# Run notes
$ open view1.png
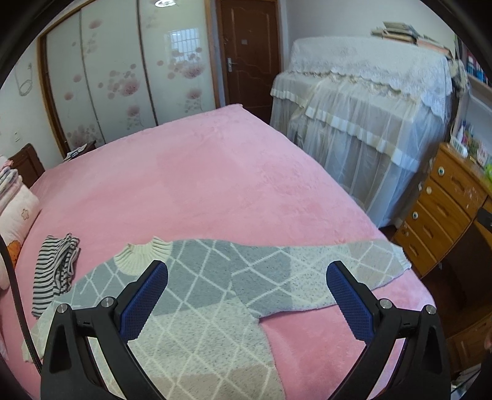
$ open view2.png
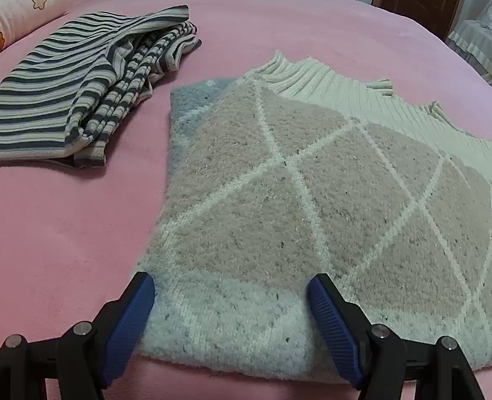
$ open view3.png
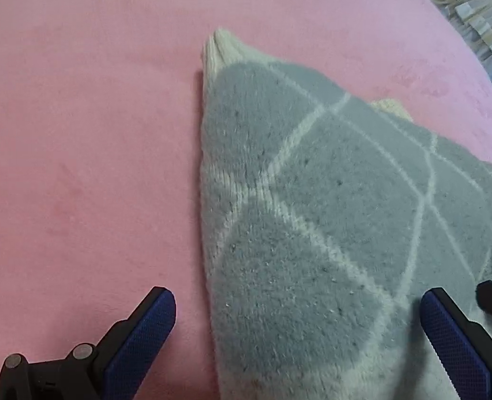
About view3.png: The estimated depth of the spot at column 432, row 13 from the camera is 50.0 cm.
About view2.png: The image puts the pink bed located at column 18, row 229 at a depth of 11.6 cm.
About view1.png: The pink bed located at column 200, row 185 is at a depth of 60.2 cm.
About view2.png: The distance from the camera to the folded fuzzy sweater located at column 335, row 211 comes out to 11.6 cm.
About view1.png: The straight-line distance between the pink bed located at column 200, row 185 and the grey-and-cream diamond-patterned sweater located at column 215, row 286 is 35.6 cm.
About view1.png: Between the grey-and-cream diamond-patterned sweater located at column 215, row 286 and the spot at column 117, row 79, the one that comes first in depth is the grey-and-cream diamond-patterned sweater located at column 215, row 286.
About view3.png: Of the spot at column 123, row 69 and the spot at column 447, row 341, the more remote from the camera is the spot at column 123, row 69.
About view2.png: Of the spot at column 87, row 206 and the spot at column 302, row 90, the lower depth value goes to the spot at column 87, row 206.
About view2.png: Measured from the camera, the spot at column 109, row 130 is 15.1 cm away.
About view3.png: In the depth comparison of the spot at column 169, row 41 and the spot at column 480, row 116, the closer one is the spot at column 169, row 41.
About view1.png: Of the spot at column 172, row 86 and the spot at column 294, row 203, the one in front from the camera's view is the spot at column 294, row 203.
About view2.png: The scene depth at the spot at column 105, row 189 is 14.1 cm.
